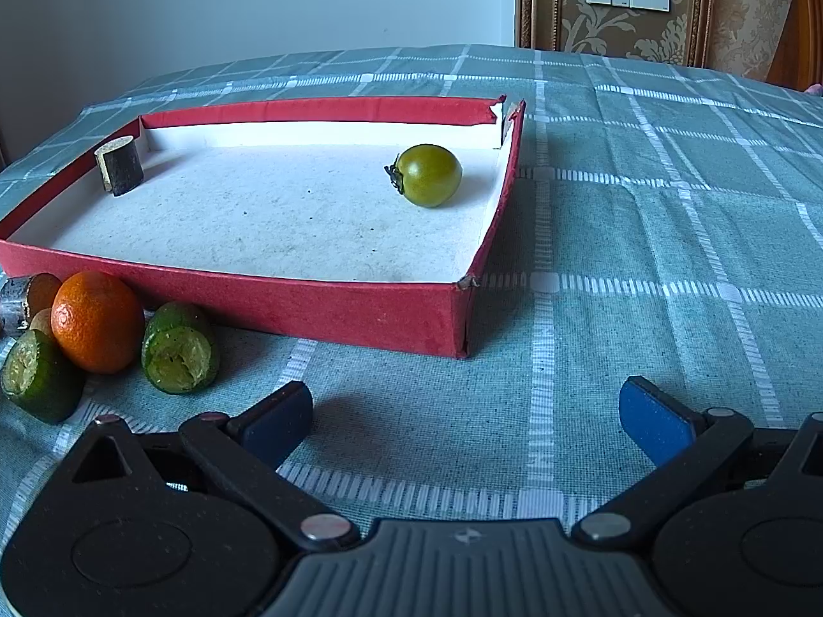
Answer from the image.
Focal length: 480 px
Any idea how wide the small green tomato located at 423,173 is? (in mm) 32 millimeters.
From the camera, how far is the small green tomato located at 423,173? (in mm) 228 millimeters.
